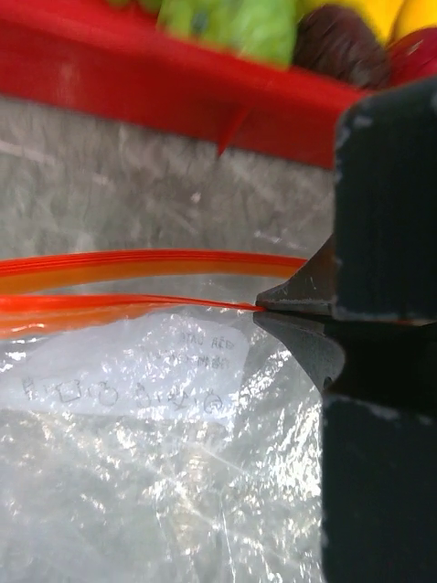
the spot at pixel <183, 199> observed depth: 0.216 m
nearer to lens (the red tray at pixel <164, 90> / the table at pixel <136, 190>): the red tray
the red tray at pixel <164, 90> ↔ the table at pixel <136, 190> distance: 0.057 m
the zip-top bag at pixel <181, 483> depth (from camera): 0.189 m
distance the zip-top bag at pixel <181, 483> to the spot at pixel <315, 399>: 0.093 m
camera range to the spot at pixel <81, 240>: 0.195 m
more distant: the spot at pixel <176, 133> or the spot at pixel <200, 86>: the spot at pixel <176, 133>
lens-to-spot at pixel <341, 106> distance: 0.165 m
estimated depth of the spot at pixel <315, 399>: 0.221 m
